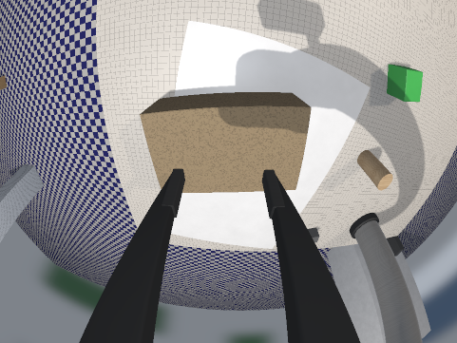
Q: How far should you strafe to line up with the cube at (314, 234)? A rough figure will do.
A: right: 21 cm
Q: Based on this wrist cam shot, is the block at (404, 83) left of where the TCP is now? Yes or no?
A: no
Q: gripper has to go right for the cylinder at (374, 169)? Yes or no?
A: yes
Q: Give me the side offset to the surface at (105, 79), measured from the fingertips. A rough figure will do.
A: left: 17 cm
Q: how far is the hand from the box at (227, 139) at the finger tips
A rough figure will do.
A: 9 cm
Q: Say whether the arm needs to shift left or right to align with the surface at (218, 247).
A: left
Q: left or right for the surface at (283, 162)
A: right
